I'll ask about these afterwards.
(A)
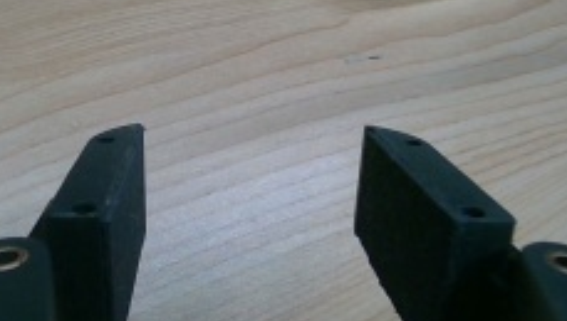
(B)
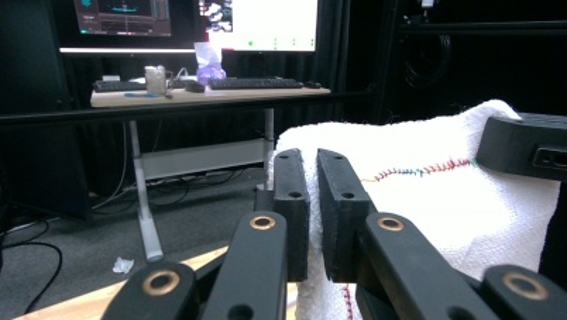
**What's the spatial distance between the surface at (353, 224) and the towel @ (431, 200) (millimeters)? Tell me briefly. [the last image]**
Approximately 52 millimetres.

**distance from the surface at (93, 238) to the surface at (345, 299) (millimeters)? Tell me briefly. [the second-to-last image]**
Looks like 93 millimetres.

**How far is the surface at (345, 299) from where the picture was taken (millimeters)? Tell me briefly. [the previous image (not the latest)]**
Approximately 148 millimetres.

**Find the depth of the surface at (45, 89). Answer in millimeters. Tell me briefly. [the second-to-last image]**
155 millimetres.

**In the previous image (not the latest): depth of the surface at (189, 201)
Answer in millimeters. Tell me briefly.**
149 millimetres.

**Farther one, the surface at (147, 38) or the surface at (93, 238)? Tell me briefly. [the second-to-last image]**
The farther one is the surface at (147, 38).

